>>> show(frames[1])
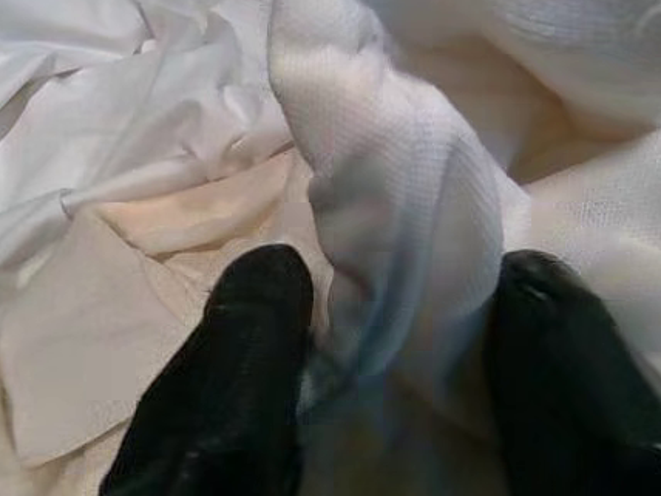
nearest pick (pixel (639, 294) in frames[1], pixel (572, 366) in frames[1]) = pixel (572, 366) in frames[1]
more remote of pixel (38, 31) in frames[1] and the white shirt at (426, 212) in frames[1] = pixel (38, 31) in frames[1]
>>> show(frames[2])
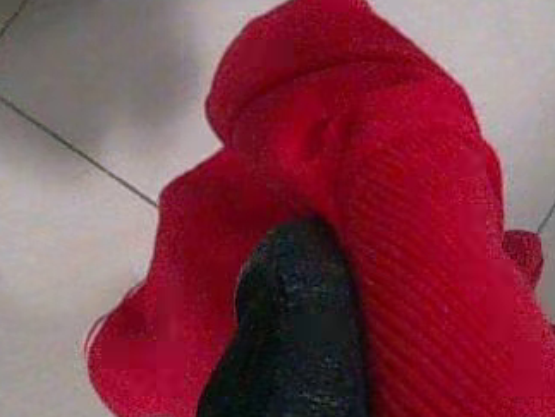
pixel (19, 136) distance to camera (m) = 0.740
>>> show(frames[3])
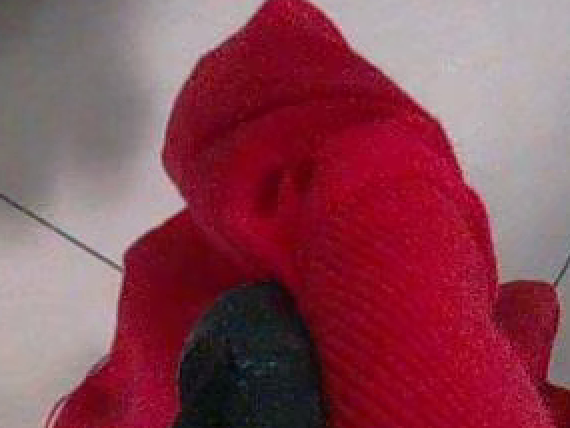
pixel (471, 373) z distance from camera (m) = 0.064
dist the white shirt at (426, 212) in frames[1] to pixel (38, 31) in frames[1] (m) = 0.292
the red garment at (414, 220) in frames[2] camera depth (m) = 0.067
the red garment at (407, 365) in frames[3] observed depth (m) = 0.064
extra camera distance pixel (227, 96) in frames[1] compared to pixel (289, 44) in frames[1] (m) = 0.161
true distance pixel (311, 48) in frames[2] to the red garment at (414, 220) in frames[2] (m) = 0.046
